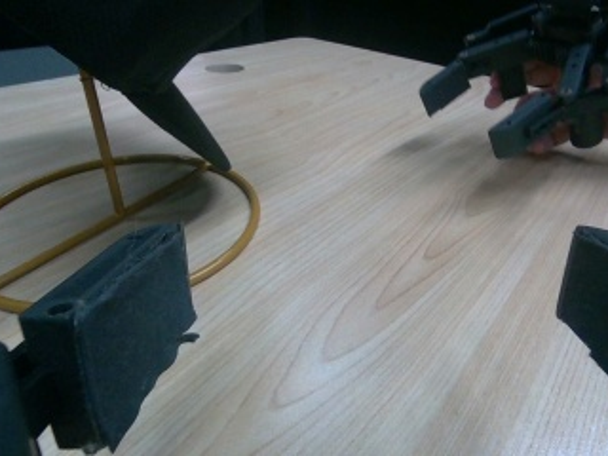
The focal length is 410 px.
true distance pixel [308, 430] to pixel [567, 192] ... 25.8 centimeters
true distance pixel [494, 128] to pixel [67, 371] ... 23.4 centimeters
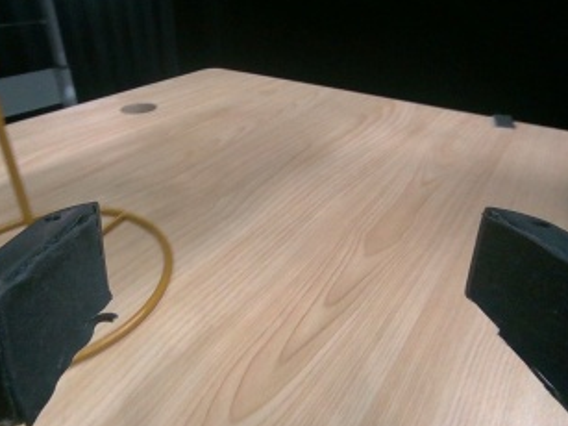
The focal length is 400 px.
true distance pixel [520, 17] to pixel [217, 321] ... 97.8 centimeters
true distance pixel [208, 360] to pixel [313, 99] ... 47.3 centimeters
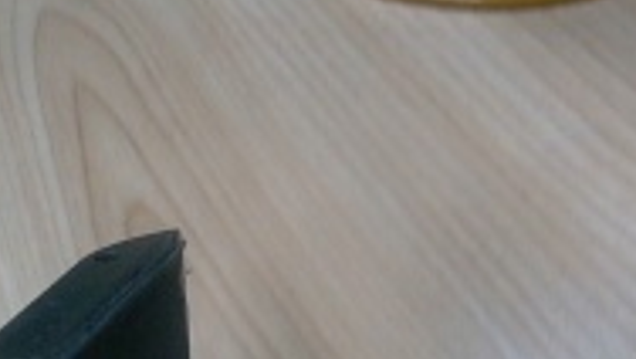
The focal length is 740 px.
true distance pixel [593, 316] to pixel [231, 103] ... 10.6 centimeters
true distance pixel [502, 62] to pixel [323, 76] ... 4.9 centimeters
